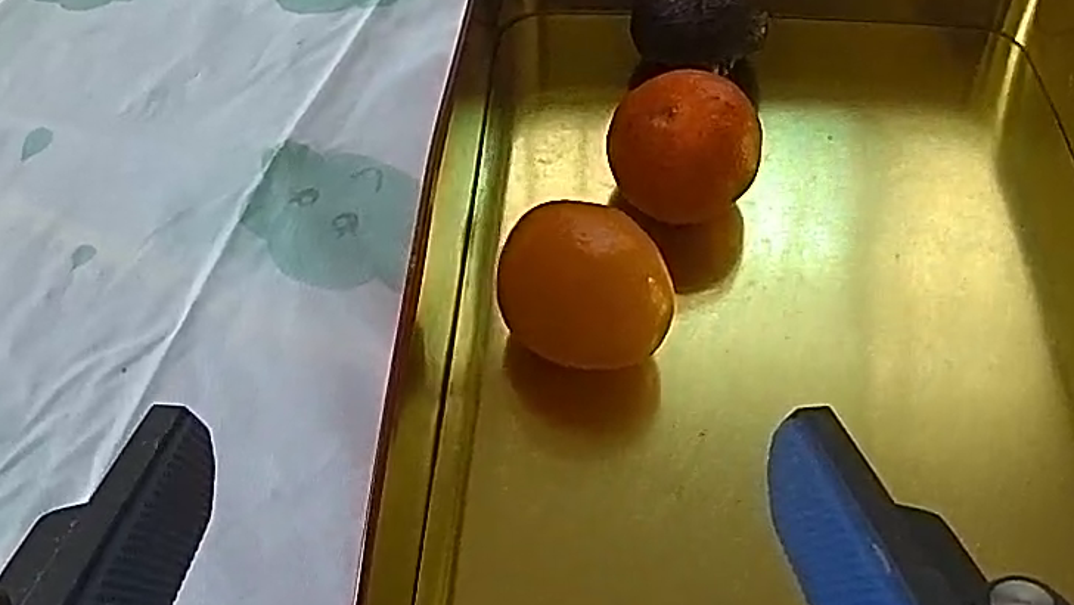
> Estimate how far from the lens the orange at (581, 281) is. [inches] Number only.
7.3
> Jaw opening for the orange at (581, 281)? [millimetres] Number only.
37
